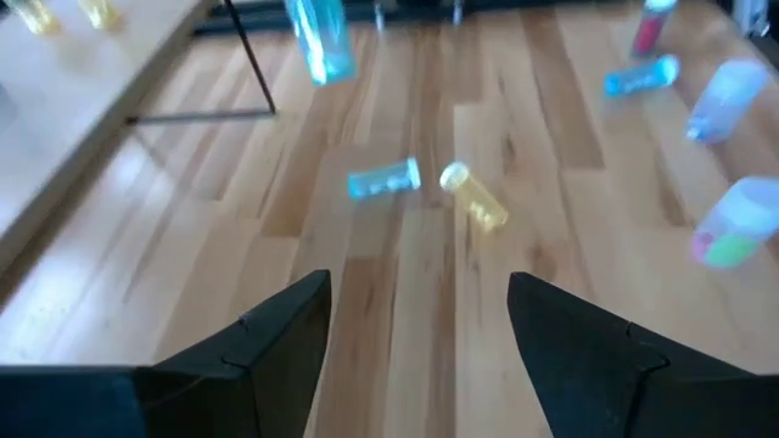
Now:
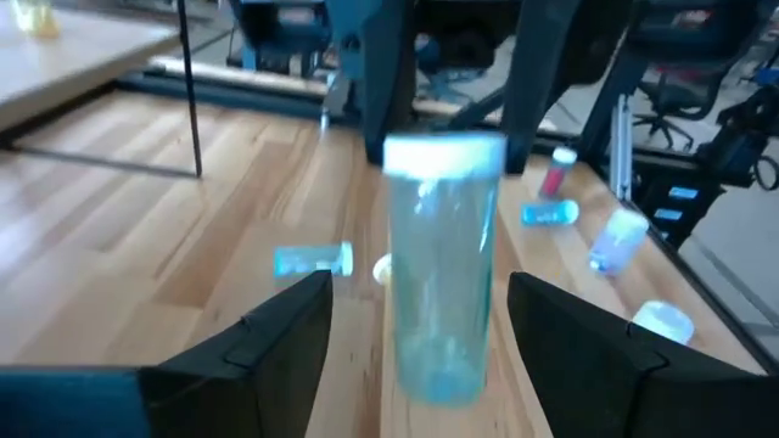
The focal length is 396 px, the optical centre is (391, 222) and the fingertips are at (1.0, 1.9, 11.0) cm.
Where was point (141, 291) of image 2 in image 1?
[250, 230]
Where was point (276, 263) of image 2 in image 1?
[351, 187]
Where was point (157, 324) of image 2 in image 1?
[268, 255]
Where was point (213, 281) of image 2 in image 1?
[303, 212]
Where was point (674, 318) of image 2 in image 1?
[772, 196]
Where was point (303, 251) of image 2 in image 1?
[373, 171]
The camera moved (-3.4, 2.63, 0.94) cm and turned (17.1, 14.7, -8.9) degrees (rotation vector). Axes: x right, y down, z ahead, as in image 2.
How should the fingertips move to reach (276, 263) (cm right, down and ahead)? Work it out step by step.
In image 1: (351, 187)
Lens distortion: small
With the camera's turn undone = (351, 187) rotated by (-17.1, -14.7, 8.9) degrees = (238, 293)
Parallax in x = 238 - 276 = -38 px
Pixels from centre = 238 - 391 = -153 px
Depth = (focal length × move right - pixels from centre × move ahead) / parallax = (396 × (-3.4) - (-153) × 0.94) / (-38) = (-1346.4 - (-143.82)) / (-38) = -1202.58 / (-38) = 31.6 cm
Right of the camera = (x - centre x) × depth / focal length = (276 - 391) × 31.6 / 396 = -9.2 cm
Down from the camera = (y - centre y) × depth / focal length = (263 - 222) × 31.6 / 396 = 3.3 cm
Offset = (right, down, depth) - fingertips = (-9.2, 3.3, 31.6) - (1.0, 1.9, 11.0) = (-10.2, 1.4, 20.6) cm
Between the fingers? no
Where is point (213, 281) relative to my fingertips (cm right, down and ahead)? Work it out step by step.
In image 1: (303, 212)
Lens distortion: small
With the camera's turn undone = (303, 212) rotated by (-17.1, -14.7, 8.9) degrees = (175, 314)
Parallax in x = 175 - 213 = -38 px
Pixels from centre = 175 - 391 = -216 px
Depth = (focal length × move right - pixels from centre × move ahead) / parallax = (396 × (-3.4) - (-216) × 0.94) / (-38) = (-1346.4 - (-203.04)) / (-38) = -1143.36 / (-38) = 30.1 cm
Right of the camera ≈ -13.7 cm
Down from the camera ≈ 4.6 cm
Offset = (right, down, depth) - fingertips = (-13.7, 4.6, 30.1) - (1.0, 1.9, 11.0) = (-14.7, 2.7, 19.1) cm
Between the fingers? no
